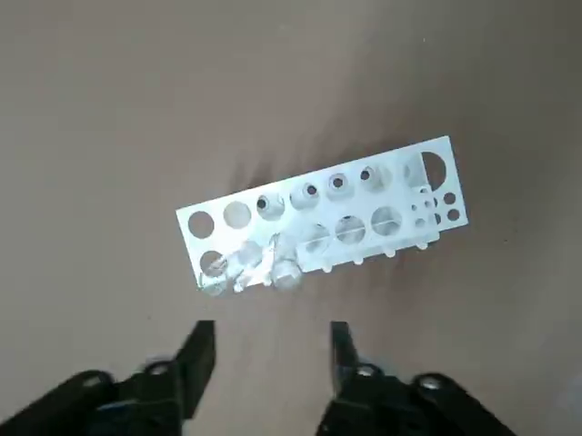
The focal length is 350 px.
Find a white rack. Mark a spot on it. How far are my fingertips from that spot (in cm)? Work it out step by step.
Where the fingertips would meet: pixel (273, 337), depth ≈ 15.6 cm
White rack: pixel (317, 219), depth ≈ 27.7 cm
Forward = object depth - fingertip depth = 27.7 - 15.6 = 12.1 cm
Right of the fingertips ≈ 2.8 cm
Down from the fingertips ≈ -5.4 cm
Distance = sqrt(forward^2 + right^2 + down^2) = sqrt(12.1^2 + 2.8^2 + (-5.4)^2) = 13.5 cm
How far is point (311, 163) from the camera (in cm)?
36.3
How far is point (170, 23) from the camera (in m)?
0.358
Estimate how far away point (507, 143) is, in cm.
34.0
